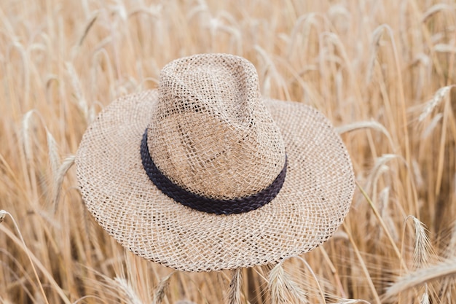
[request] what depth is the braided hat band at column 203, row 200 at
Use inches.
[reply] about 30.1 in
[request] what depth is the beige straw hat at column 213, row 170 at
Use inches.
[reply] about 29.4 in
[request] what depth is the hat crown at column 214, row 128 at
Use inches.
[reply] about 28.8 in
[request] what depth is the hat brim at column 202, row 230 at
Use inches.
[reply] about 29.1 in
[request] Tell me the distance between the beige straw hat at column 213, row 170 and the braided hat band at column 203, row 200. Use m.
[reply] about 0.043 m
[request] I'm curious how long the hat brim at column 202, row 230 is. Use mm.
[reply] about 331 mm
